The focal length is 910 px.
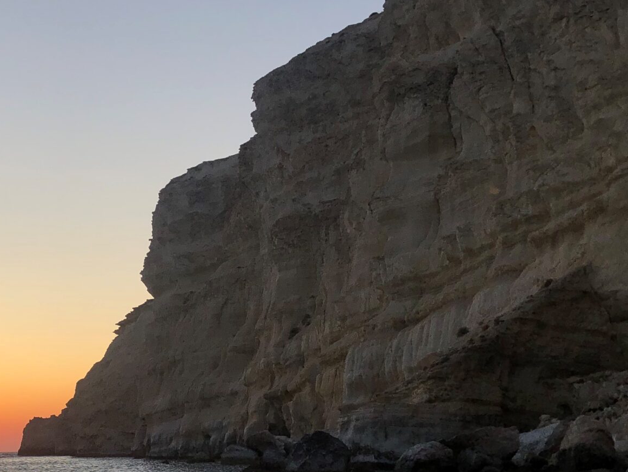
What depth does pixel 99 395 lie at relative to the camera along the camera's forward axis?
2799 inches

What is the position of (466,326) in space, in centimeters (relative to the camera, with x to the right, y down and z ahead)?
(498, 308, 3140)

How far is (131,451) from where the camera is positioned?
224ft

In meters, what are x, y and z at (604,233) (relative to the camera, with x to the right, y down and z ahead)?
(8.04, 0.02, 27.48)

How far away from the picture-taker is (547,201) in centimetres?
3011

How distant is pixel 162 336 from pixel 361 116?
23596mm

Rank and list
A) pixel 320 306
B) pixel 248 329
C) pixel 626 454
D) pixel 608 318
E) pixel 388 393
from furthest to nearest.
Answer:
pixel 248 329 → pixel 320 306 → pixel 388 393 → pixel 608 318 → pixel 626 454

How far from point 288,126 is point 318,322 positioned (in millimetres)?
12013

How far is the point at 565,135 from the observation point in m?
29.9

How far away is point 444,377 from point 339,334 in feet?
38.5

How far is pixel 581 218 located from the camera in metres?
28.8

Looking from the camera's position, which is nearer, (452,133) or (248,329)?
(452,133)

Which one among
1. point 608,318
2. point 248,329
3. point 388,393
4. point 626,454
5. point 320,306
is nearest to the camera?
point 626,454

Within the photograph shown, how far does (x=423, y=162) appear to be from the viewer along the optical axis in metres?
37.2

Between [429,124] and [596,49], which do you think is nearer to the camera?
[596,49]

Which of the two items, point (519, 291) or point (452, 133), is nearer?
point (519, 291)

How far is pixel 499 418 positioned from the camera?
29.3m

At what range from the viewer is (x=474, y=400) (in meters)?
29.3

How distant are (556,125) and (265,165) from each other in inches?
936

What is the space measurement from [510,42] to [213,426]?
1219 inches

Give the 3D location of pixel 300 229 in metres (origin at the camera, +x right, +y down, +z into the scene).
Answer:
(-0.79, -0.27, 48.18)

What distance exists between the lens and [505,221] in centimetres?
3145

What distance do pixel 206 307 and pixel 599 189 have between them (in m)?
35.6
